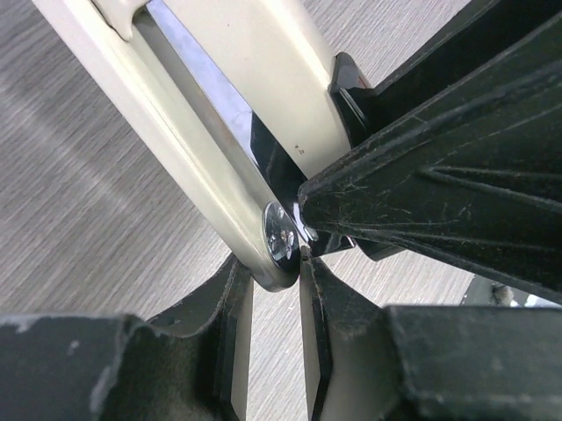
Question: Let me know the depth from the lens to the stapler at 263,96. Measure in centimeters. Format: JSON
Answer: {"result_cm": 8.8}

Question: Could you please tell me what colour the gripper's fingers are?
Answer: The gripper's fingers are black.

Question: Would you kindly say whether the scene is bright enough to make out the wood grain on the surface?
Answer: Yes, the lighting is bright enough for the wood grain to be seen clearly.

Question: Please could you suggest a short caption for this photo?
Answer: Robot gripper at a stapler

